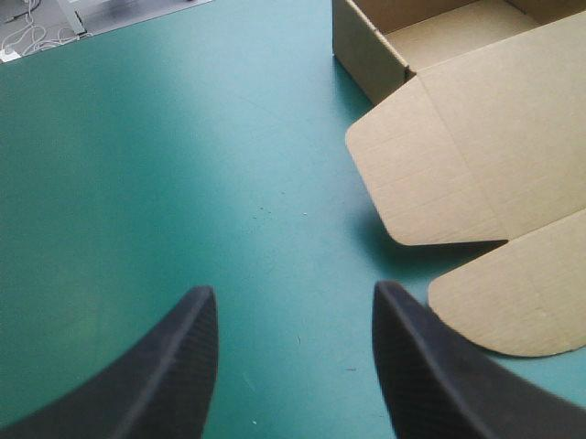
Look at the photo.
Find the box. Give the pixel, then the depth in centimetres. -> column 476, row 155, 39.7 cm
